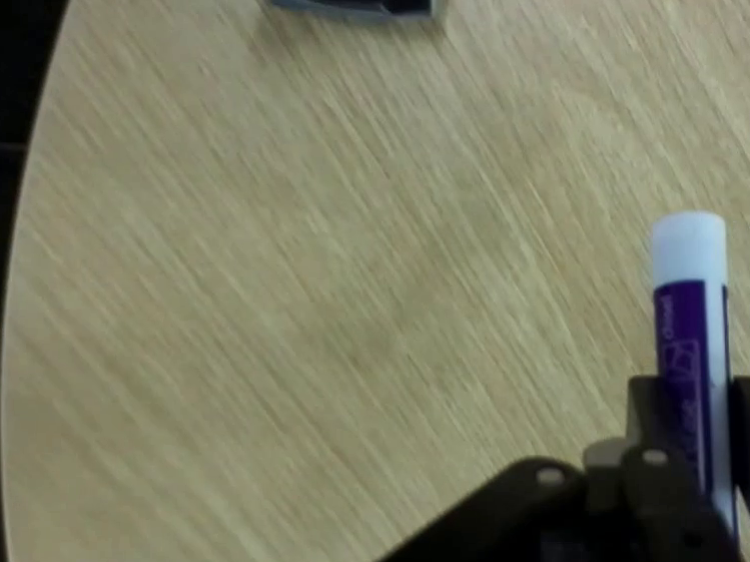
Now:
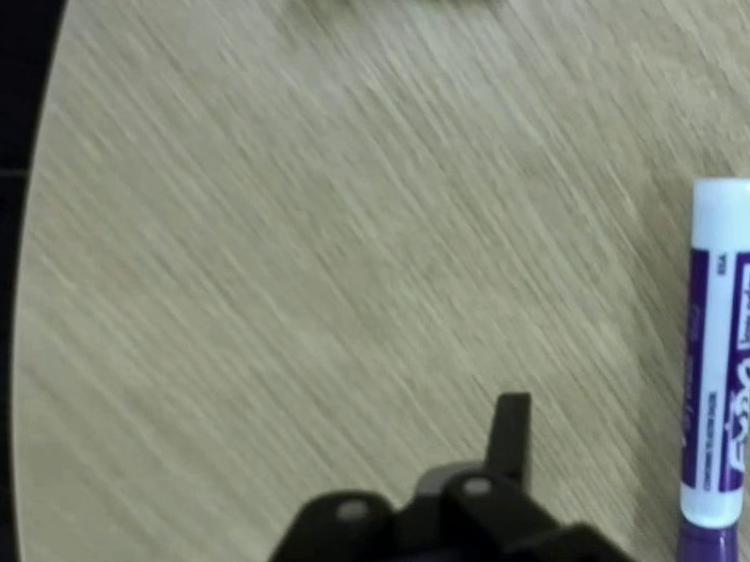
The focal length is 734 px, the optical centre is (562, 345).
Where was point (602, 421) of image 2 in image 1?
[517, 399]
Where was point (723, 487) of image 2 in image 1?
moved
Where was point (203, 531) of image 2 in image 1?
[165, 479]
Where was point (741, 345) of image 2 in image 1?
moved
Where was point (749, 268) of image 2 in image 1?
moved
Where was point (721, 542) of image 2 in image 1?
moved
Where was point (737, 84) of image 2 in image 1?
[641, 121]
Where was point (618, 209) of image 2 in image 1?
[537, 220]
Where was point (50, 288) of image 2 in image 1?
[39, 261]
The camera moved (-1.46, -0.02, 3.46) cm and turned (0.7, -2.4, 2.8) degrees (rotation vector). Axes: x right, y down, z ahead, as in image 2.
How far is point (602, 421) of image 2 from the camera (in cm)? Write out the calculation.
Same point in image 1: (517, 399)
Lens distortion: small
Without the rotation = (517, 399) rotated by (-0.7, 2.4, -2.8) degrees = (551, 409)
Disparity in x = 551 - 602 = -51 px
Pixels from centre = 551 - 562 = -11 px
Depth = (focal length * move right - pixels from centre * move ahead) / disparity = (734 * (-1.46) - (-11) * 3.46) / (-51) = (-1071.64 - (-38.06)) / (-51) = -1033.58 / (-51) = 20.3 cm
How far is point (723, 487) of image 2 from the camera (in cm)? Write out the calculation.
Same point in image 1: it moved, so can't triangulate
Depth by eye: about 19.2 cm
